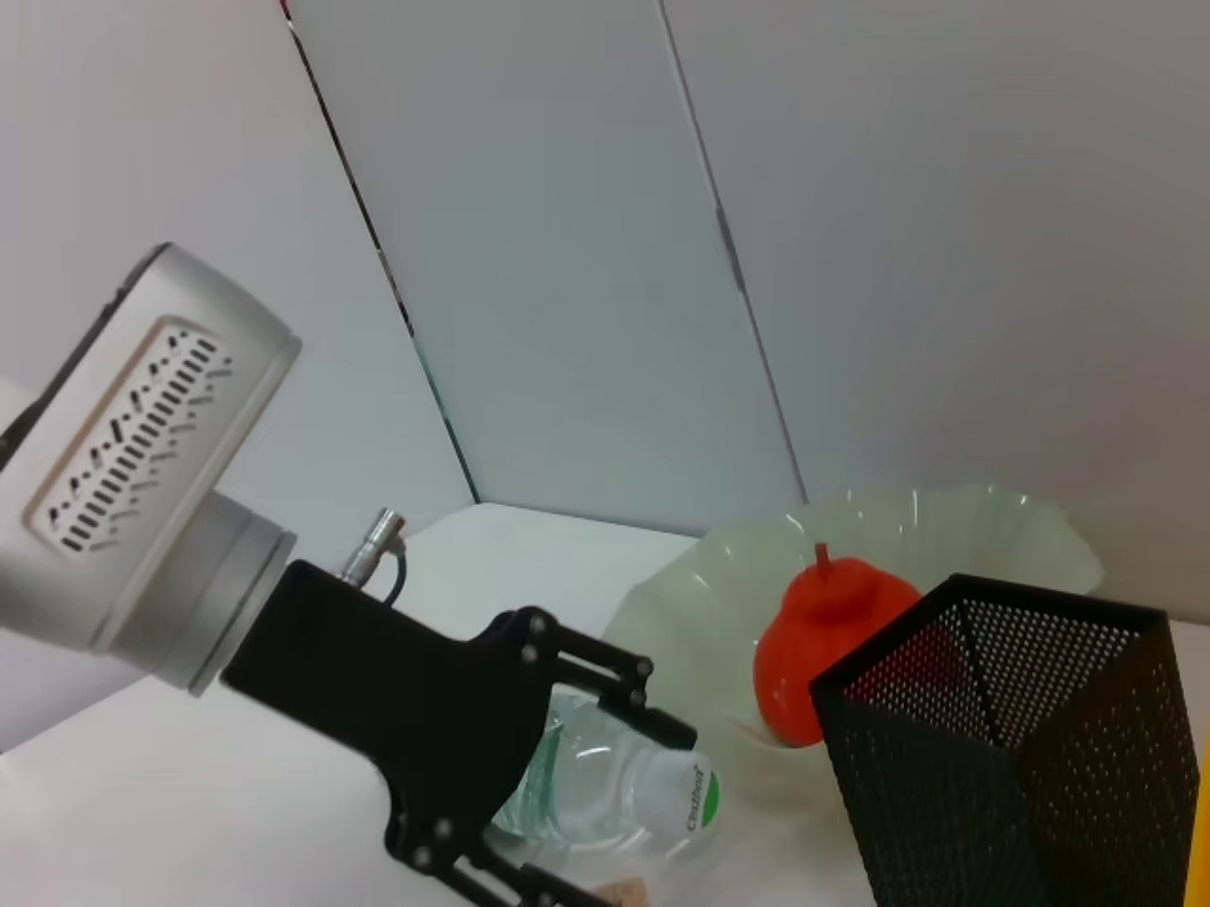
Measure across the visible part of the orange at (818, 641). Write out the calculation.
Physical size ~ 8.3 cm
Endpoints: (764, 721), (871, 565)
Size in pixels = sqrt((871 - 764)**2 + (721 - 565)**2) = 189 px
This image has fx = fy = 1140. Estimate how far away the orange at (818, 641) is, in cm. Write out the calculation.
Depth = focal length * physical size / size in pixels = 1140 * 8.3 / 189 = 50.1 cm
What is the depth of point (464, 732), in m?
0.344
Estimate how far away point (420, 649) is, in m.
0.343
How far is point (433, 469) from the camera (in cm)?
98.5
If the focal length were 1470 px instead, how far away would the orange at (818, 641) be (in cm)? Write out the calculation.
Depth = focal length * physical size / size in pixels = 1470 * 8.3 / 189 = 64.6 cm
